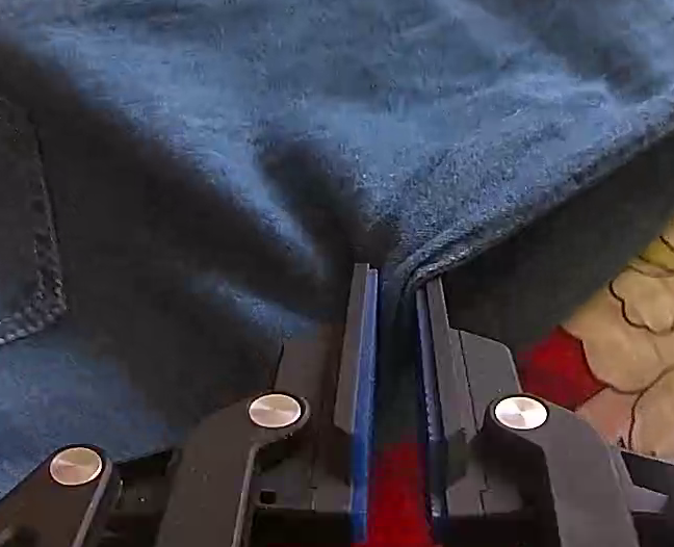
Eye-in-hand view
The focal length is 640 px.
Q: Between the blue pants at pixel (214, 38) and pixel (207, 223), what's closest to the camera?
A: Closer: pixel (207, 223)
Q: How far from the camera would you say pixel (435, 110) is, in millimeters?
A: Depth: 166 mm.
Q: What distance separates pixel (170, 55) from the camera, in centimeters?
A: About 16.0 cm.
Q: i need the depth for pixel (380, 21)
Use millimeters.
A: Looks like 180 mm.
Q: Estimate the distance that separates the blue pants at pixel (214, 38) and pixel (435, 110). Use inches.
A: Roughly 2.5 in.
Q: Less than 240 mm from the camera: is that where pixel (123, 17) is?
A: Yes.
